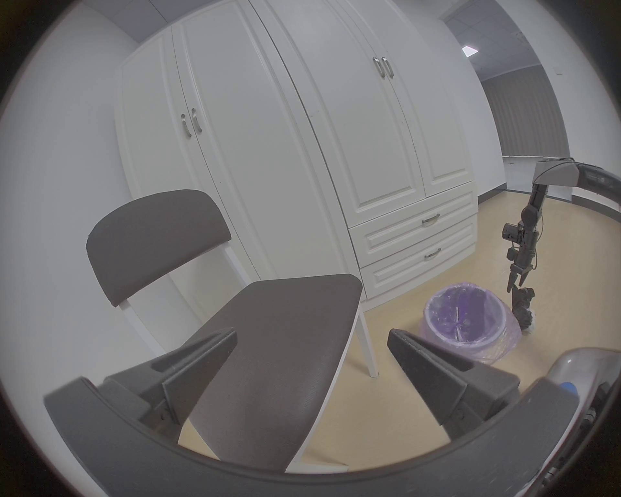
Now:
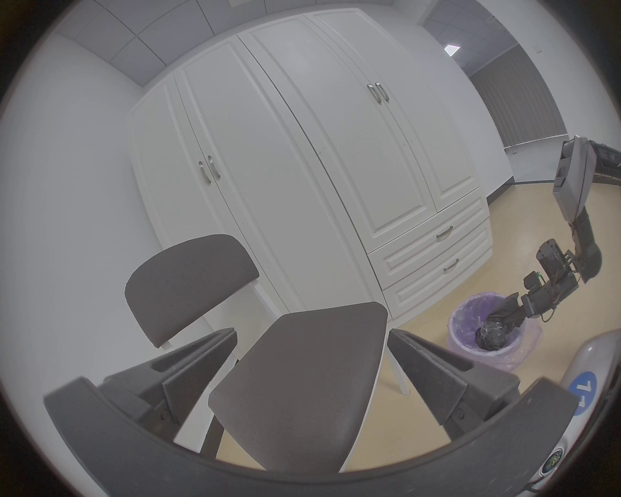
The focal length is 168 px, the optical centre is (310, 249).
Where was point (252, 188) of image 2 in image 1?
[235, 145]
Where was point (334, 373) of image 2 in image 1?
[296, 345]
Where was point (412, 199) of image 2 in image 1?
[402, 179]
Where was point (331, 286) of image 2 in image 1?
[307, 258]
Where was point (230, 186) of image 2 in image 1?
[211, 142]
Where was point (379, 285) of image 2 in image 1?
[357, 263]
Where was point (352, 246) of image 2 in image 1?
[333, 218]
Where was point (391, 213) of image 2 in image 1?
[379, 190]
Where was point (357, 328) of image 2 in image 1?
[328, 298]
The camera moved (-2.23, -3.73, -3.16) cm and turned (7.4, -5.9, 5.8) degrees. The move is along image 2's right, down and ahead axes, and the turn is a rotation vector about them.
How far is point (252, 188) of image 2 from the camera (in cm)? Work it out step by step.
Same point in image 1: (235, 145)
Lens distortion: too large to triangulate
Estimated depth ≈ 60.0 cm
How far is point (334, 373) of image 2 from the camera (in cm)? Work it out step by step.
Same point in image 1: (296, 345)
Lens distortion: too large to triangulate
Estimated depth ≈ 24.2 cm
